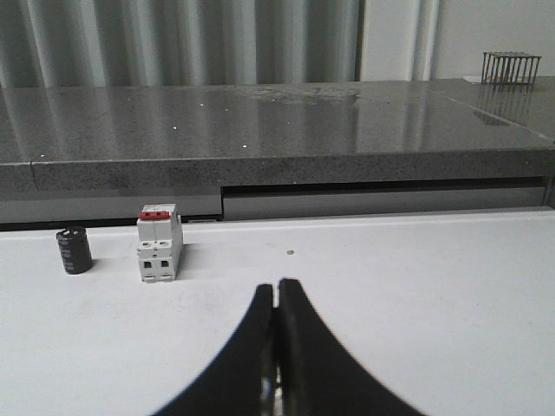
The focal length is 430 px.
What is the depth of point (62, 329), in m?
0.398
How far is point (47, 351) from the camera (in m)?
0.372
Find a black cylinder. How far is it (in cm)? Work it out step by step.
Pixel: (72, 240)
Edge pixels: (69, 227), (79, 273)
Size in pixels = sqrt((79 - 69)^2 + (273 - 227)^2) = 47 px
Physical size: about 5.2 cm
Depth = focal length * physical size / size in pixels = 430 * 5.2 / 47 = 47.6 cm
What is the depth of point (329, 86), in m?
1.033
